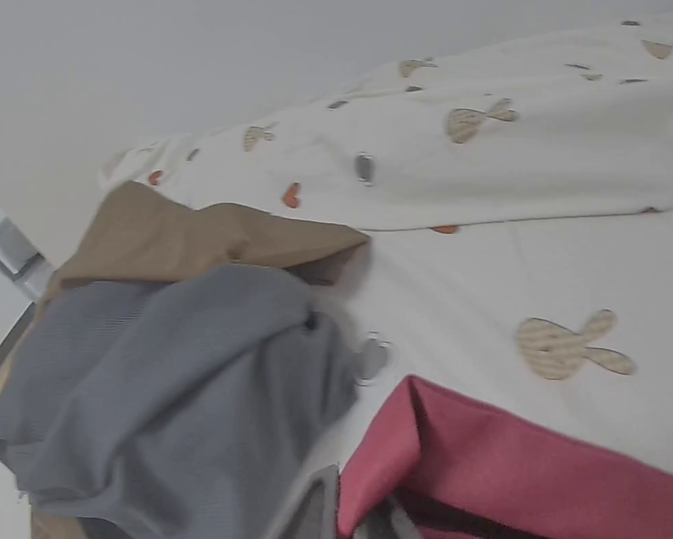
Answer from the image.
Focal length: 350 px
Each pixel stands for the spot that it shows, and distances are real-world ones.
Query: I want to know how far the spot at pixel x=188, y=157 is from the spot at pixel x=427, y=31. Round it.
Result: approximately 58 cm
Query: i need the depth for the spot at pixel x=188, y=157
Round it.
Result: approximately 72 cm
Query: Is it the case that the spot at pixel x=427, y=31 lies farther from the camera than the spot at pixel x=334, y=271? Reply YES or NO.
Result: YES
